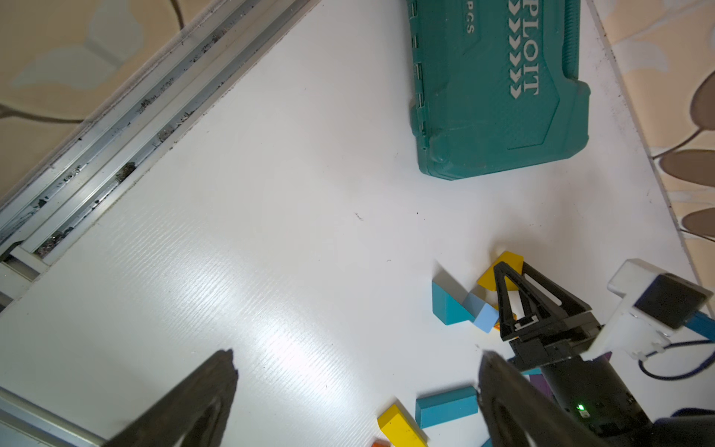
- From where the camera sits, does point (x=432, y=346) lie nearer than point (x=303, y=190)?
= no
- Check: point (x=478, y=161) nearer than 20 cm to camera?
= no
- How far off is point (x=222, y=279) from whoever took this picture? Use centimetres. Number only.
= 24.8
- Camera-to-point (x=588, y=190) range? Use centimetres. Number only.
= 35.9
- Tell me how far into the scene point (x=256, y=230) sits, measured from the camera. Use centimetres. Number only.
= 25.0
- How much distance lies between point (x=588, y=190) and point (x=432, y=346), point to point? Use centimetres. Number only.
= 30.8
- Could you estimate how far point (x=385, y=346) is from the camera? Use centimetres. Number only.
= 30.8
